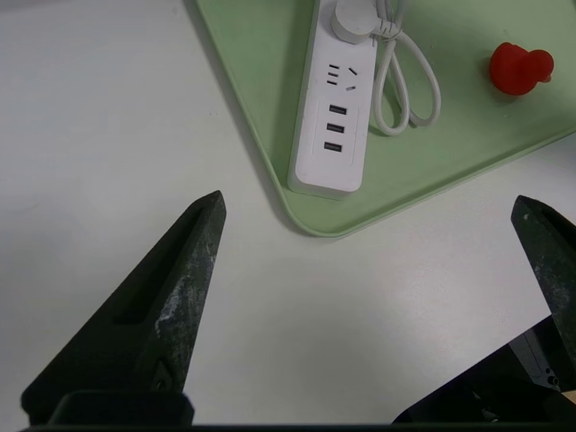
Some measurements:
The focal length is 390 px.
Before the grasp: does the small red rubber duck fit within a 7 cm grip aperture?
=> yes
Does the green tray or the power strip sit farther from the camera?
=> green tray
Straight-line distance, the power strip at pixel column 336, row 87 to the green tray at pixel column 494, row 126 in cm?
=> 16.1
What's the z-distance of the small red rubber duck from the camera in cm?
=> 33.4
